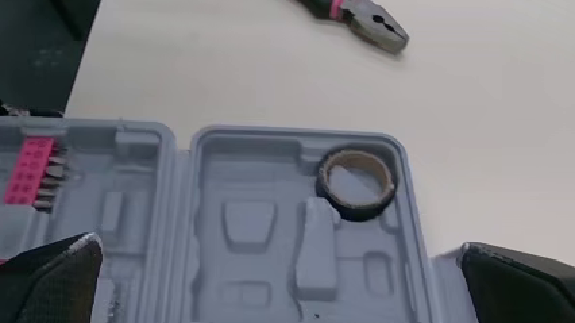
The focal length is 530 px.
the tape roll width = 4.3 centimetres
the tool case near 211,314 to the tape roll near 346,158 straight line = 11.4 centimetres
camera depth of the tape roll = 29.0 centimetres
